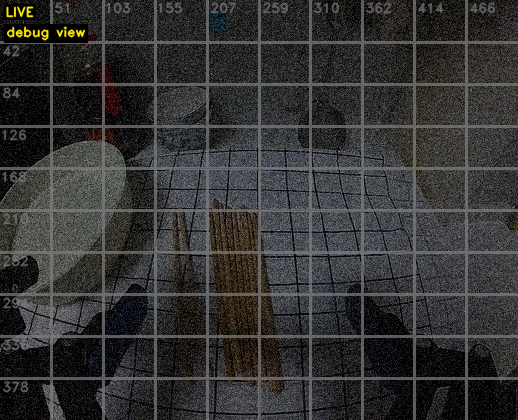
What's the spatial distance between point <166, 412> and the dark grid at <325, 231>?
12.2 inches.
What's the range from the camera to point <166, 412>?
7.0 inches.
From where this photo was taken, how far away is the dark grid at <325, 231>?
13.5 inches.
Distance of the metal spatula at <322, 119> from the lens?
16.2 inches.
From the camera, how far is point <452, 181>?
12.8 inches.
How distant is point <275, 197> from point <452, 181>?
12.4 inches.
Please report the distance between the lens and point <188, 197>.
14.6 inches.
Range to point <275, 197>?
14.8 inches.
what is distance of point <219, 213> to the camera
13.8 inches.
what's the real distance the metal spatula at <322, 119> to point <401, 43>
10.0 inches.
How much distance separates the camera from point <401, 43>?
13.5 inches.
